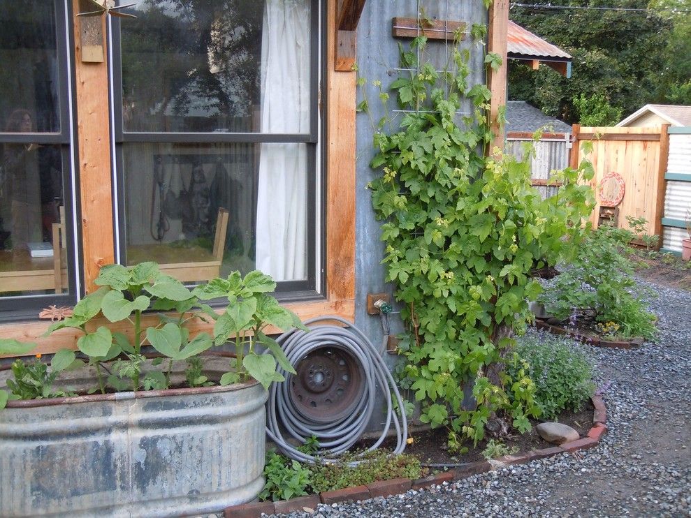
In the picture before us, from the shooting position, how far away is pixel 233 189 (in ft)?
13.9

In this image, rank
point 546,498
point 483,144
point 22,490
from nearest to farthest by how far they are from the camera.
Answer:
point 22,490 < point 546,498 < point 483,144

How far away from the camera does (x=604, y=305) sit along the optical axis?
7.22 metres

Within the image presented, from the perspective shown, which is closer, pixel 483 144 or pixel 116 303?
pixel 116 303

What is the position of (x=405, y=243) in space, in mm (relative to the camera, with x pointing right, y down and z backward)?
(373, -98, -4418)

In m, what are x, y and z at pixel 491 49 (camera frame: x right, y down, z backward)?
(0.94, -1.35, -4.58)

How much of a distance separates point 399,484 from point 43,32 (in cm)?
305

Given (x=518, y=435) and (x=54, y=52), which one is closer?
(x=54, y=52)

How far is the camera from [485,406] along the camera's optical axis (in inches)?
174

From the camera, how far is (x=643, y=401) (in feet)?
17.6

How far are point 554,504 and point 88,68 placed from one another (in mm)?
3362

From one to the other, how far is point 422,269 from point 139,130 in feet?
5.98

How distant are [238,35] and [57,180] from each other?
131 centimetres

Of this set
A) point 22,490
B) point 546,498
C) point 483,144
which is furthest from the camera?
point 483,144

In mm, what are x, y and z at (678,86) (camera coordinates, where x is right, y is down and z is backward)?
(12300, -6395, -26318)

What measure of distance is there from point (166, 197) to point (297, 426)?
59.9 inches

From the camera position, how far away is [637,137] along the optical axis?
12.5 m

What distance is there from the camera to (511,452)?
438cm

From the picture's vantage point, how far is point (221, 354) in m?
4.03

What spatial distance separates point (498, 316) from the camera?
436 cm

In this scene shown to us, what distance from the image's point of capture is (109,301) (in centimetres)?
349

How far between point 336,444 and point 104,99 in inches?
92.0

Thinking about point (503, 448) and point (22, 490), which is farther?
point (503, 448)
